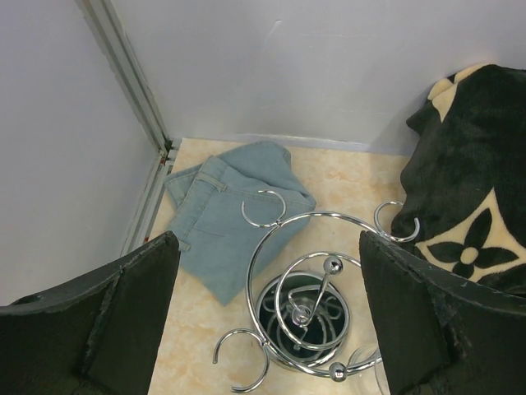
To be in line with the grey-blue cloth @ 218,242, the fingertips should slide 3.3 inches left.
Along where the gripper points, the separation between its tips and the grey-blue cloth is 8.1 inches.
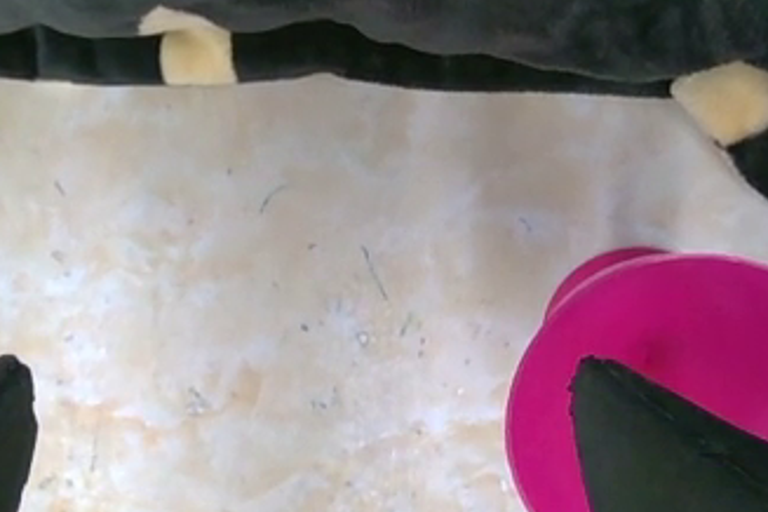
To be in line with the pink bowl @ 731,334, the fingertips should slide 3.7 inches right.
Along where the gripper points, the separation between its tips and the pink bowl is 1.5 inches.
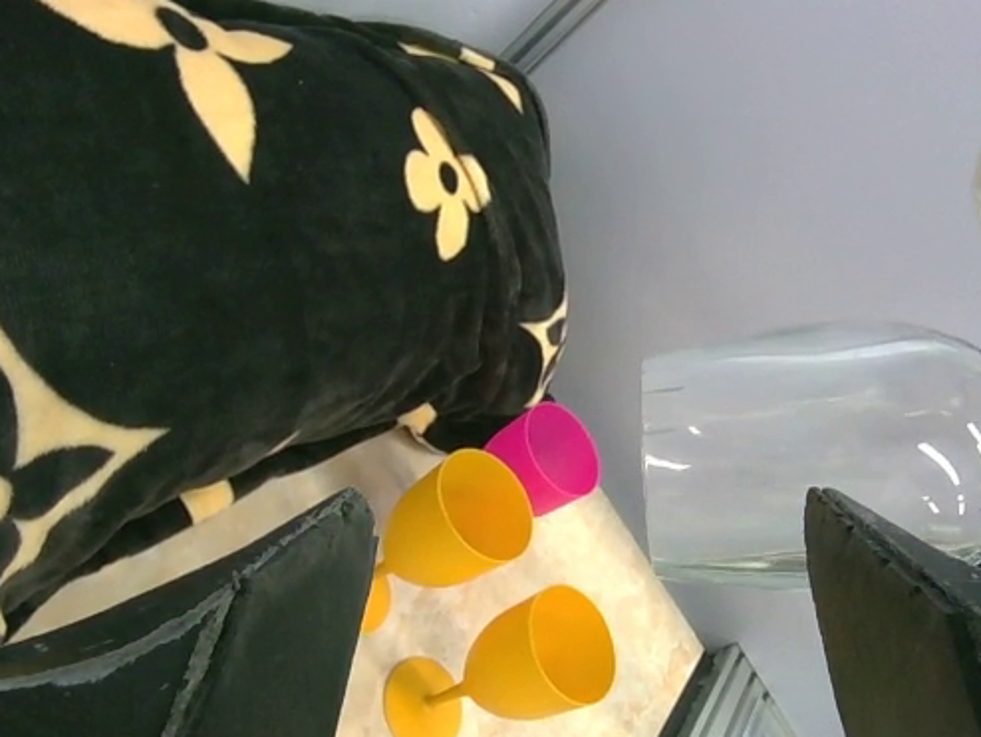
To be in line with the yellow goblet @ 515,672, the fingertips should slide 1.8 inches left.
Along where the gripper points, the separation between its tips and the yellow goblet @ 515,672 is 4.3 inches.
